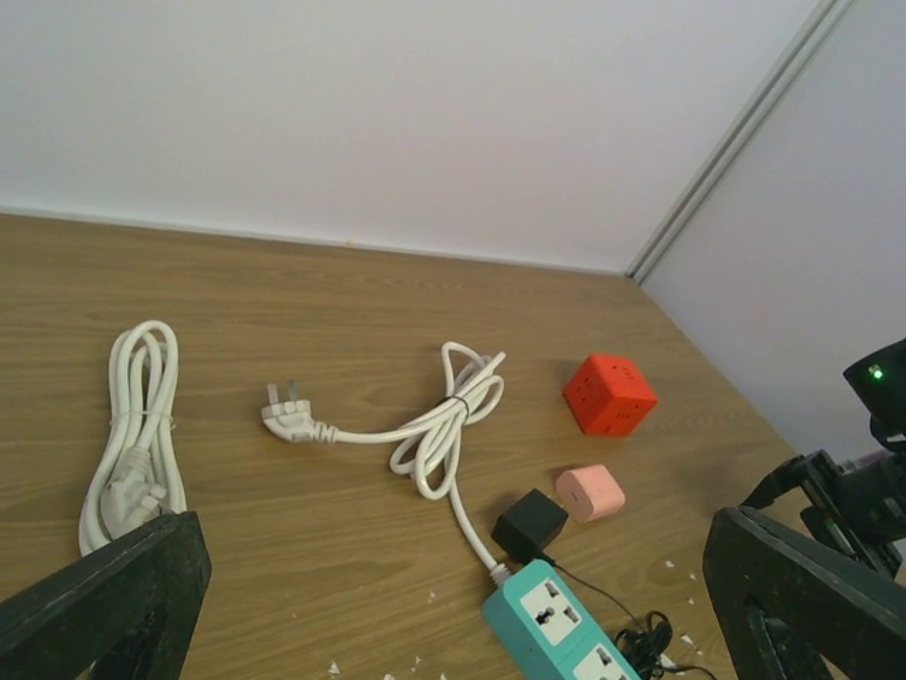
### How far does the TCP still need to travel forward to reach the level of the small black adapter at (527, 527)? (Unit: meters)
0.235 meters

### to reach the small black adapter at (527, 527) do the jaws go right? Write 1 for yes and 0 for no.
1

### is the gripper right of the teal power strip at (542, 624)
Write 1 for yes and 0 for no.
0

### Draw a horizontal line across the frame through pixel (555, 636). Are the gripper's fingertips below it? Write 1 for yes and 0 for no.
0

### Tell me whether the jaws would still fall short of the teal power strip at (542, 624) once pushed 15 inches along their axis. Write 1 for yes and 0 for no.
0

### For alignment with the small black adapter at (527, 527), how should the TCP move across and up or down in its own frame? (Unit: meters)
0.054 meters right, 0.220 meters down

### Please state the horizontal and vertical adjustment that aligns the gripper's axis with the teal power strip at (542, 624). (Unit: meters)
0.057 meters right, 0.236 meters down

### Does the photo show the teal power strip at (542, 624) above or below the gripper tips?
below

